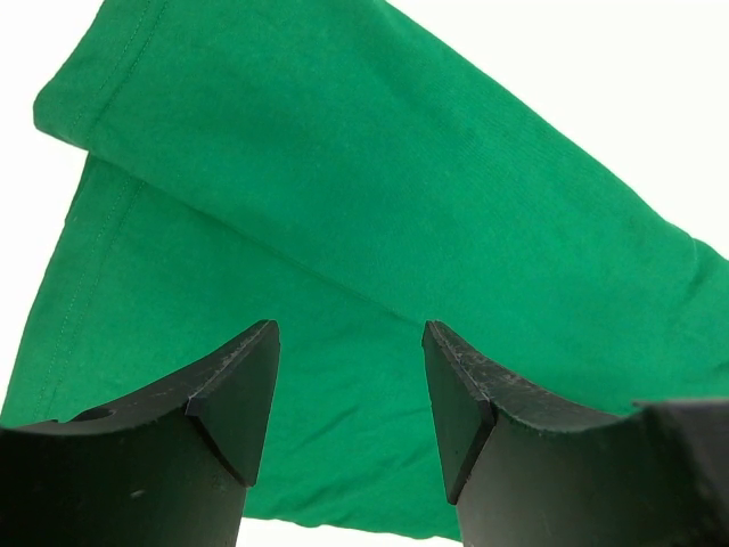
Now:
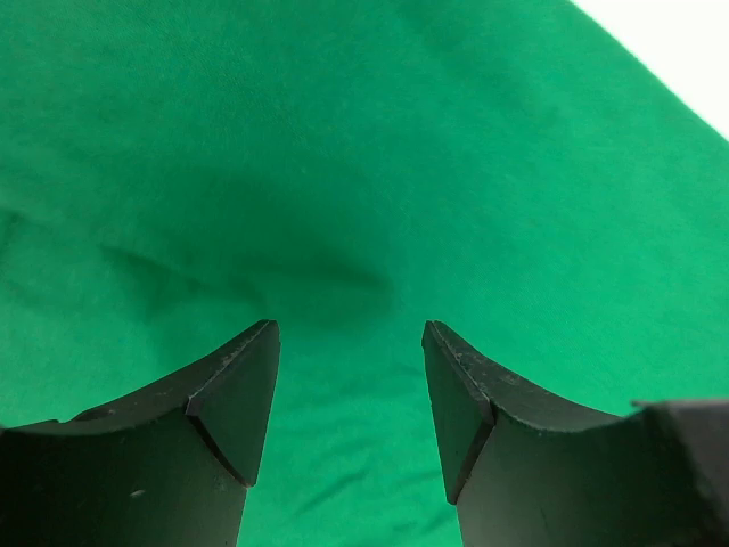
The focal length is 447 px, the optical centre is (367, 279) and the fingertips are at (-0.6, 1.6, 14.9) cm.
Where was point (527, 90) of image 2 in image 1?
[453, 118]
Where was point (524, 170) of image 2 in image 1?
[456, 168]
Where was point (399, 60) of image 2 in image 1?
[376, 100]
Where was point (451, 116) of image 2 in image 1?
[408, 133]
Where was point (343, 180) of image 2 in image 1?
[342, 172]
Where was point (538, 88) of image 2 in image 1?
[460, 117]
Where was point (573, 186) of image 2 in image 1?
[489, 180]
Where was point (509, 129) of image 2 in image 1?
[445, 142]
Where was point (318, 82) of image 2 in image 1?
[328, 111]
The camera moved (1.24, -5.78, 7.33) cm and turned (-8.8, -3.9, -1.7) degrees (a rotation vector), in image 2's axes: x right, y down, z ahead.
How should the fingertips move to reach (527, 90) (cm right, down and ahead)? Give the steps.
Same point in image 1: (453, 118)
Lens distortion: small
Without the rotation = (453, 118) rotated by (8.8, 3.9, 1.7) degrees = (499, 35)
Shift in y = 35 - 90 = -55 px
Pixels from centre = 35 - 279 = -244 px
Depth = (focal length · move down - pixels from centre · move ahead) / shift = (447 · (-5.78) - (-244) · 7.33) / (-55) = (-2583.66 - (-1788.52)) / (-55) = -795.14 / (-55) = 14.5 cm
Right of the camera = (x - centre x) · depth / focal length = (527 - 367) · 14.5 / 447 = 5.2 cm
Down from the camera = (y - centre y) · depth / focal length = (90 - 279) · 14.5 / 447 = -6.1 cm
Offset = (right, down, depth) - fingertips = (5.2, -6.1, 14.5) - (-0.6, 1.6, 14.9) = (5.8, -7.7, -0.4) cm
Would the fingertips close on that exact spot? no
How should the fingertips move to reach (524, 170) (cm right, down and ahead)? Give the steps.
Same point in image 1: (456, 168)
Lens distortion: small
Without the rotation = (456, 168) rotated by (8.8, 3.9, 1.7) degrees = (498, 92)
Shift in y = 92 - 170 = -78 px
Pixels from centre = 92 - 279 = -187 px
Depth = (focal length · move down - pixels from centre · move ahead) / shift = (447 · (-5.78) - (-187) · 7.33) / (-78) = (-2583.66 - (-1370.71)) / (-78) = -1212.95 / (-78) = 15.6 cm
Right of the camera = (x - centre x) · depth / focal length = (524 - 367) · 15.6 / 447 = 5.5 cm
Down from the camera = (y - centre y) · depth / focal length = (170 - 279) · 15.6 / 447 = -3.8 cm
Offset = (right, down, depth) - fingertips = (5.5, -3.8, 15.6) - (-0.6, 1.6, 14.9) = (6.1, -5.4, 0.7) cm
Would the fingertips close on that exact spot? no
